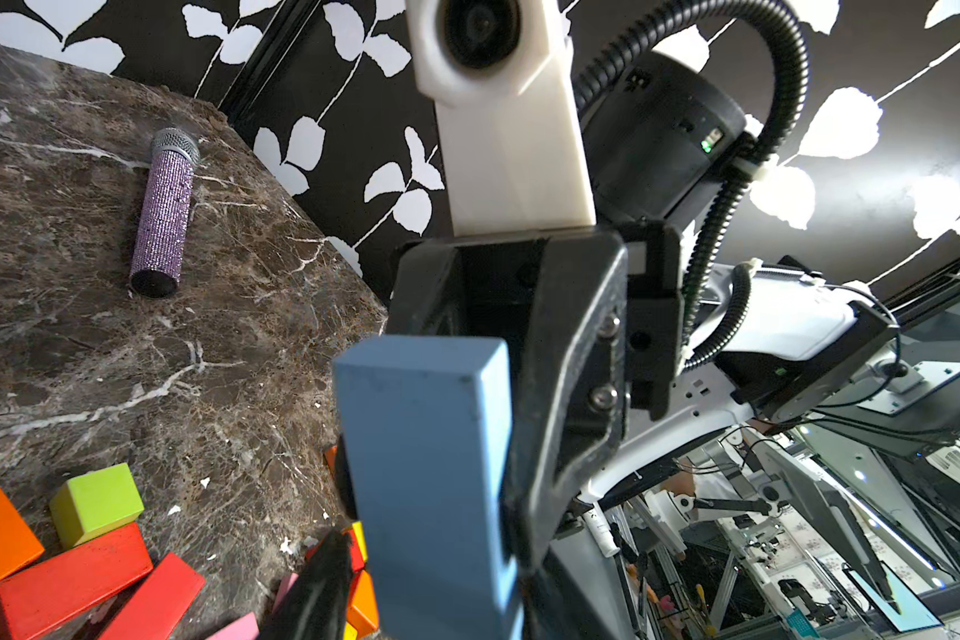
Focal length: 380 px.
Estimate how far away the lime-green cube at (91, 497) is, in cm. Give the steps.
Real size: about 3.3 cm
Edges: (83, 474), (105, 533)
Size in the image = sqrt((105 - 83)^2 + (533 - 474)^2) = 63 px
Distance from the camera = focal length * real size / size in the image = 380 * 3.3 / 63 = 19.9 cm
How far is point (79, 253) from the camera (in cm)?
32.4
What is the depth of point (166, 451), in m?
0.282
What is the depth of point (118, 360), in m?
0.295
